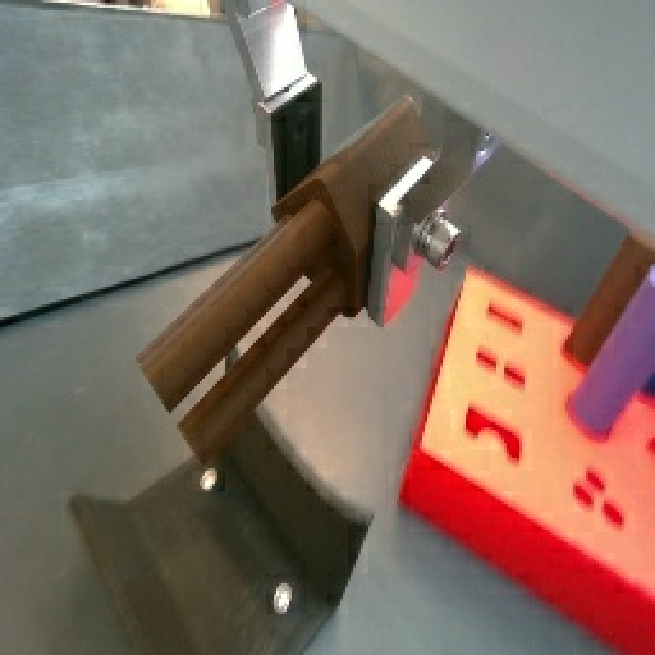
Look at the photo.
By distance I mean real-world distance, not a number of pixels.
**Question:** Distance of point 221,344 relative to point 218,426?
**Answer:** ~0.7 inches

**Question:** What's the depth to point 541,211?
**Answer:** ~19.8 inches

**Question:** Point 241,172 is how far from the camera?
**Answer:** ~18.5 inches

